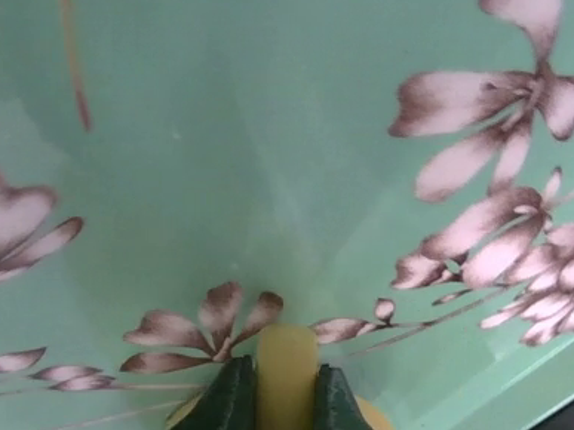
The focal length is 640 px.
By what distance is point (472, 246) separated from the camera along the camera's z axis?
17.4 centimetres

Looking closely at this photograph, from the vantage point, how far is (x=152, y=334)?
0.524 ft

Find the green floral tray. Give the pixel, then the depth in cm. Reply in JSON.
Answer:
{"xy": [278, 131], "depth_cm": 12.5}

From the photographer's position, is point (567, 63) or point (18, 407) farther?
point (18, 407)

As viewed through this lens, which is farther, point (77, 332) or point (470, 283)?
point (470, 283)

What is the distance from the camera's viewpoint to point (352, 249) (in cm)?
15.8

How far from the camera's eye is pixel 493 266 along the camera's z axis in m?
0.18

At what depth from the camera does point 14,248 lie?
0.416 feet

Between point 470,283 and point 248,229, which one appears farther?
point 470,283

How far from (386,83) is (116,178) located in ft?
0.18

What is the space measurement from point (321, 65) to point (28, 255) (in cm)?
6.9

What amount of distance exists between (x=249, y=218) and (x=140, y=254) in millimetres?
25

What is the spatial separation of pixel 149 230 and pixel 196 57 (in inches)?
1.62

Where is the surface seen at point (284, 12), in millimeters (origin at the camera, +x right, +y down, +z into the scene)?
(0, -33, 108)

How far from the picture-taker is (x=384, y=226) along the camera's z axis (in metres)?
0.15

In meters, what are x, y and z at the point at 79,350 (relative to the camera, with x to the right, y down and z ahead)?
(-0.050, 0.033, 0.156)

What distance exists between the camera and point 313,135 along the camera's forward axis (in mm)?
128

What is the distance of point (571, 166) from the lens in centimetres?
16.0
